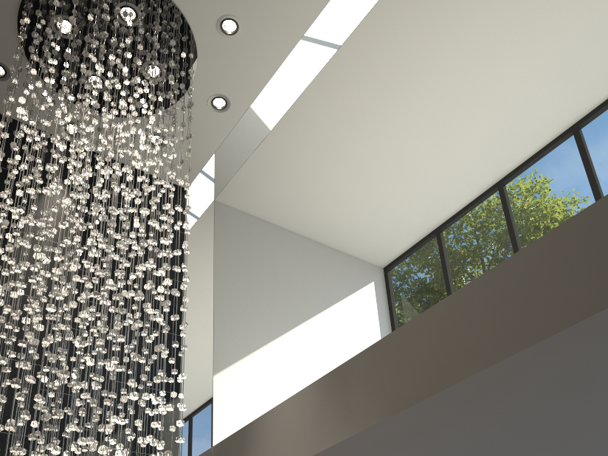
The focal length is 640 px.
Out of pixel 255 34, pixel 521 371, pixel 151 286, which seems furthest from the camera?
pixel 255 34

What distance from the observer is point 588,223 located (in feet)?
9.37

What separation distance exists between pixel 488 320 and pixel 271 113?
3335mm

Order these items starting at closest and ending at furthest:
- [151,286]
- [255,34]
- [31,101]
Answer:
[151,286]
[255,34]
[31,101]

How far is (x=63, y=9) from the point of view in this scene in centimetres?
505

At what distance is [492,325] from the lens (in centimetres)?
308

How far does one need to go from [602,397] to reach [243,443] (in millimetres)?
2568

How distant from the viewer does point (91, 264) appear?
374cm

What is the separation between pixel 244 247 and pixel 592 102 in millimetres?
3461

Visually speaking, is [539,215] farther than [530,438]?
Yes

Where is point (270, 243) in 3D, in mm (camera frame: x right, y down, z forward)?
(-354, 165, 6841)

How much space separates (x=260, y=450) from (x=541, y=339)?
240cm

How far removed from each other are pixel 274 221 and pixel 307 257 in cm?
53

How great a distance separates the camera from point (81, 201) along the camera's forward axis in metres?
3.87

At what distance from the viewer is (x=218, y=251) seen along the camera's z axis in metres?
6.33

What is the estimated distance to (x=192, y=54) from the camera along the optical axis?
17.2 ft

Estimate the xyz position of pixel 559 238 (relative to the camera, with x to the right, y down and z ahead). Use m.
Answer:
(1.17, 0.05, 2.95)

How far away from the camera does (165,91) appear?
222 inches

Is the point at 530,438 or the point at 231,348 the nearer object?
the point at 530,438

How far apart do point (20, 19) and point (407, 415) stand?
399 cm

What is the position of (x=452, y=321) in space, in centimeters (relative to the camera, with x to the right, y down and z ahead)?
(78, 48, 331)

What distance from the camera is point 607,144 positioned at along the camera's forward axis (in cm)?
580

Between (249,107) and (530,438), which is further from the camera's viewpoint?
(249,107)
